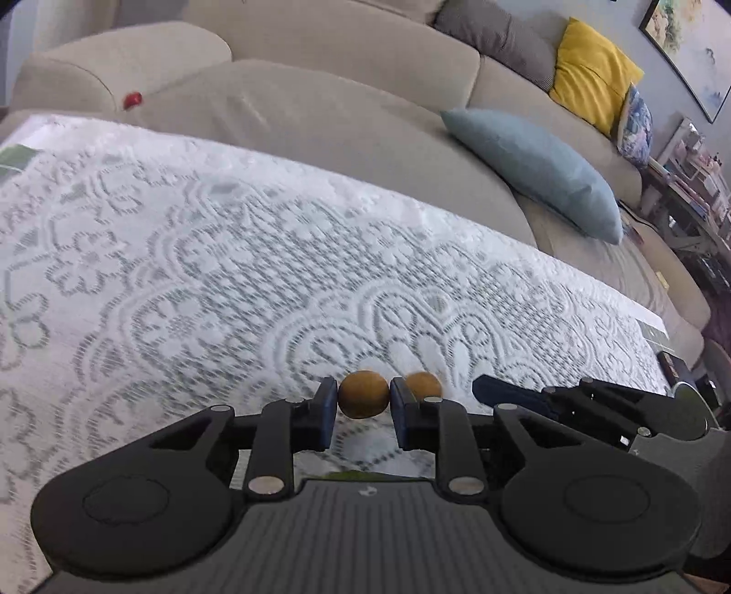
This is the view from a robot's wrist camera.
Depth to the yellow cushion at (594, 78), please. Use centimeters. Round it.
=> 86
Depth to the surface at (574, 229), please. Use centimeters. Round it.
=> 60
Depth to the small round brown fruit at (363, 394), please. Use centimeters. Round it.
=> 14
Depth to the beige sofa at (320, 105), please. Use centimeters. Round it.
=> 51
